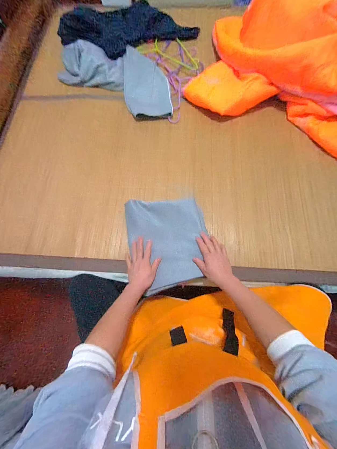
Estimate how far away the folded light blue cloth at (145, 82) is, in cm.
79.0
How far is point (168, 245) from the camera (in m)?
0.57
